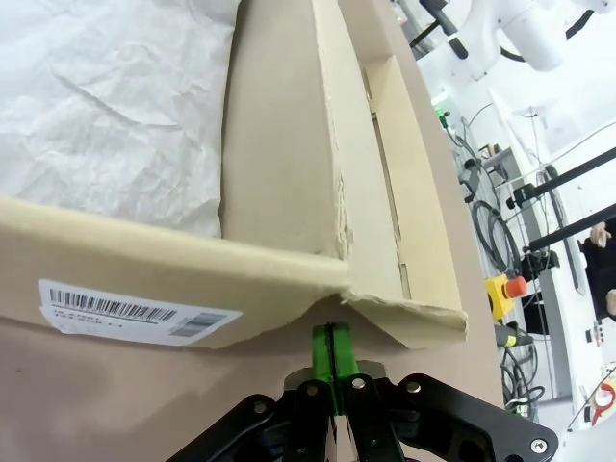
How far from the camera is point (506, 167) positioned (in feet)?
3.120

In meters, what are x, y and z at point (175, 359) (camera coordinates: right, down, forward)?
(-0.068, 0.054, 0.156)

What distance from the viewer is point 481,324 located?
1.185ft

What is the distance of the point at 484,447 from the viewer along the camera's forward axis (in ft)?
0.231

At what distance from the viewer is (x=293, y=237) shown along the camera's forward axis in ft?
0.332

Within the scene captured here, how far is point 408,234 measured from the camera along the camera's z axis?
11.87 inches

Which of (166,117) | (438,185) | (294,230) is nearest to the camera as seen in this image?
(294,230)

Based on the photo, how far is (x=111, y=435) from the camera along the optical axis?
0.122 meters

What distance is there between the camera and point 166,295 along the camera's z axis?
0.068 meters

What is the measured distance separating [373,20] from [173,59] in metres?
0.298

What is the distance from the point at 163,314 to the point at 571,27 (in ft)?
3.271

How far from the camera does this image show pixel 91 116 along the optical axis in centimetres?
9.8

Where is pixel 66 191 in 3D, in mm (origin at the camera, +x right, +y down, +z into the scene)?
(-79, -19, 90)

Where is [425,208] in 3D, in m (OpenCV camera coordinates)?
(0.101, -0.038, 0.304)

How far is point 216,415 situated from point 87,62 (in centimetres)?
16.9

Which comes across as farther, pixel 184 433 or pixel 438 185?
pixel 438 185

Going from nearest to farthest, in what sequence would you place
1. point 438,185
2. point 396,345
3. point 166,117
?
1. point 166,117
2. point 396,345
3. point 438,185

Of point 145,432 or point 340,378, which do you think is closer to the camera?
point 340,378

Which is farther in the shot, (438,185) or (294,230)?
(438,185)

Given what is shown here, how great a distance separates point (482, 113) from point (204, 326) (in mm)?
1275

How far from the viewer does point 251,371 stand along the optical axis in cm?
17.9

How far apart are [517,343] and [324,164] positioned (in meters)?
0.690

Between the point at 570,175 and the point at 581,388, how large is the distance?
1.943 ft
